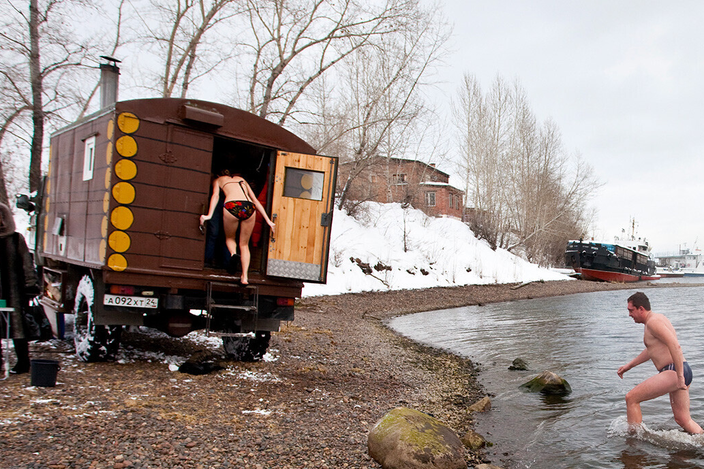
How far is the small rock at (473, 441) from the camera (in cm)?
620.3
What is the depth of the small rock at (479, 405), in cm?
789.1
